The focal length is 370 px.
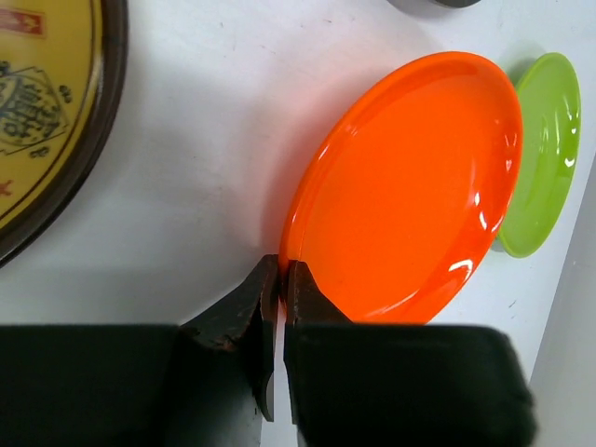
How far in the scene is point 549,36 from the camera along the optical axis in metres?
0.278

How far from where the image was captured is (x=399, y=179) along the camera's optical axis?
18.2 cm

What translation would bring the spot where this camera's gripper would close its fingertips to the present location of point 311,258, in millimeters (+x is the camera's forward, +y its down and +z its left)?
(13, -3, -12)

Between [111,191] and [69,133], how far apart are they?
0.023 meters

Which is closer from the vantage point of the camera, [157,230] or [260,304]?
[260,304]

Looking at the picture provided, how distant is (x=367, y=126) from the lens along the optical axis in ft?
0.528

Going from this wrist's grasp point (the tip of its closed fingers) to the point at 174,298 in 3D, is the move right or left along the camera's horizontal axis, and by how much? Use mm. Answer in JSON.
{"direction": "left", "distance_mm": 38}

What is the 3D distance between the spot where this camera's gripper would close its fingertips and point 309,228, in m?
0.021

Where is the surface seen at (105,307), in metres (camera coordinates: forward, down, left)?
(0.117, 0.026, 0.062)

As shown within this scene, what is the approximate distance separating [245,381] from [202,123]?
3.65 inches

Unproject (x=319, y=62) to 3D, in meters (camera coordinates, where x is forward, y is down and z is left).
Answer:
(0.151, -0.068, -0.009)

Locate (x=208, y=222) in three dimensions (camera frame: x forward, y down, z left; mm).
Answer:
(134, -2, 33)

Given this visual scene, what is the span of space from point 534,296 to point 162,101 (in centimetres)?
39.8

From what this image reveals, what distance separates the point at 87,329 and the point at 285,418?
4.6cm

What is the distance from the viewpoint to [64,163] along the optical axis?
0.092m

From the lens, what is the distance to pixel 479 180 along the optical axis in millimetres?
215

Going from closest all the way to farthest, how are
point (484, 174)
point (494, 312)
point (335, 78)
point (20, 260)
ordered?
point (20, 260)
point (335, 78)
point (484, 174)
point (494, 312)

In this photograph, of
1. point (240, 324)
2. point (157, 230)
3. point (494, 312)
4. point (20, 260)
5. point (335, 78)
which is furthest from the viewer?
point (494, 312)

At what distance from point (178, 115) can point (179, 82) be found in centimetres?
1.1

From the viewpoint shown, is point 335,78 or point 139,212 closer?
point 139,212

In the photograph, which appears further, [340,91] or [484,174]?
[484,174]

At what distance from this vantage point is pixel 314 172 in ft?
0.476

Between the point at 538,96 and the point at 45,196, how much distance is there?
0.317 metres

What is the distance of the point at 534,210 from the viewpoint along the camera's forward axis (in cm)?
30.9

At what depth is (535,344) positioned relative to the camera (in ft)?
1.329

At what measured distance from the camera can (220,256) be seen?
13.9 cm

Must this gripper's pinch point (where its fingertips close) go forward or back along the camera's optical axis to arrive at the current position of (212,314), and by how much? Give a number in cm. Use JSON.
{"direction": "back", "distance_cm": 6.2}
